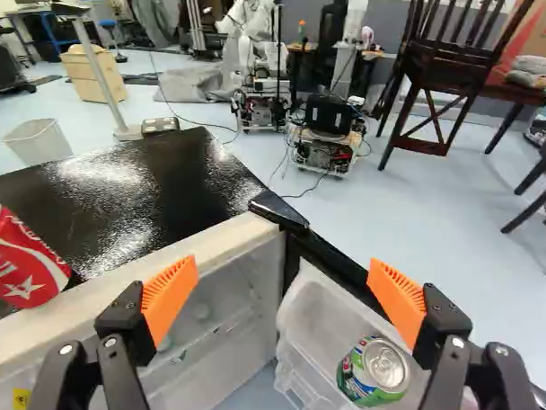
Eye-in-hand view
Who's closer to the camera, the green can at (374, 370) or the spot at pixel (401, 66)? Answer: The green can at (374, 370)
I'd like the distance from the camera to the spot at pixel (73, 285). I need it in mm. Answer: Approximately 249 millimeters
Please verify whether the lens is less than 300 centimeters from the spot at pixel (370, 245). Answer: Yes
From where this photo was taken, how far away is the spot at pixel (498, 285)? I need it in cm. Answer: Approximately 104.6 centimeters
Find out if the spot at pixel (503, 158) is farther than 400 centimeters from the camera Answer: No
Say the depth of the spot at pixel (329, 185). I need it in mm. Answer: Approximately 1707 millimeters
